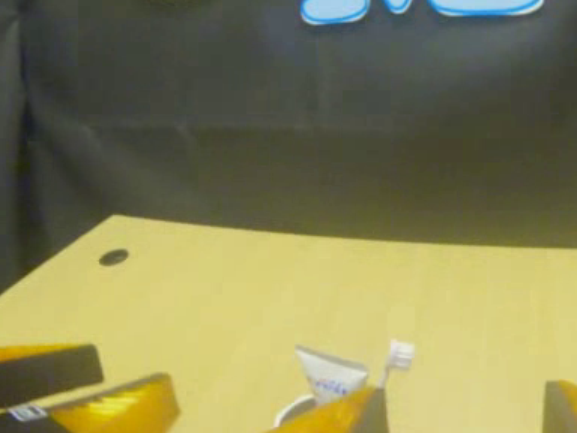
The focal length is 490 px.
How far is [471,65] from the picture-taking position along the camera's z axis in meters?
0.570

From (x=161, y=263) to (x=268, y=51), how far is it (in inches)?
16.68

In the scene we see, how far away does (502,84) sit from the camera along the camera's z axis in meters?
0.555

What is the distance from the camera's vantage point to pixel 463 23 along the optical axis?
1.812 feet

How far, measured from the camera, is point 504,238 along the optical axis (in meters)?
0.663

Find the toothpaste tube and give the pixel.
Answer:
(329, 373)

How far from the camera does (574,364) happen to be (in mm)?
399

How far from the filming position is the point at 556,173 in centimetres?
57.1

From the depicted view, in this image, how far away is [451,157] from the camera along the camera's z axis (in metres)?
0.651

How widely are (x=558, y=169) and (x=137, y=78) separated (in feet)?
2.674

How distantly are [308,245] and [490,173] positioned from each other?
11.93 inches

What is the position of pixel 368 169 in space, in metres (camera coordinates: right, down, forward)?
(0.125, -0.084, 0.744)

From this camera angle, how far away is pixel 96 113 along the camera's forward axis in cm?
101.6

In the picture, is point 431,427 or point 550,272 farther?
point 550,272

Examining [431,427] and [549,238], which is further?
[549,238]

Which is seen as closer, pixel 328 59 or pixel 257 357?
pixel 257 357

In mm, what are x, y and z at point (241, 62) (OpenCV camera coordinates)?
(-97, -297, 809)

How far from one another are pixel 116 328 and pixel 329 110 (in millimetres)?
484
